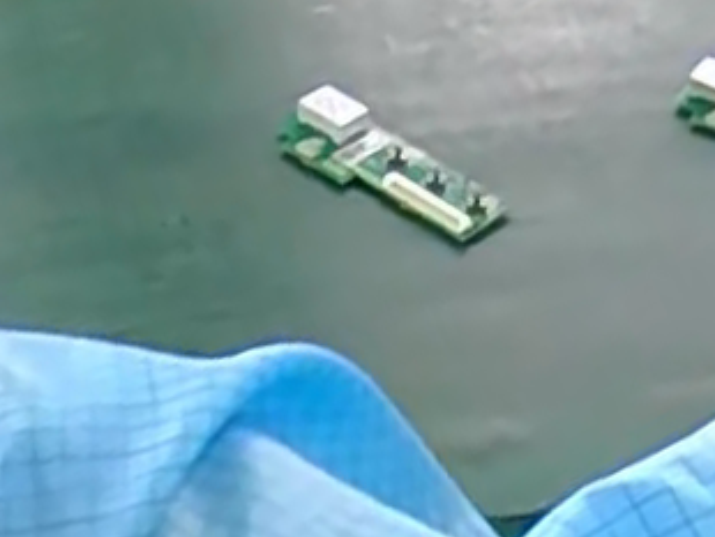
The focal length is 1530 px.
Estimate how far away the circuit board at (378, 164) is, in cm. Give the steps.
Edges: (296, 103), (501, 221)
Real size ≈ 9.4 cm
Size in pixels = √((501 − 296)² + (221 − 103)²) = 237 px
Depth = focal length × real size ÷ size in pixels = 1530 × 9.4 ÷ 237 = 60.7 cm
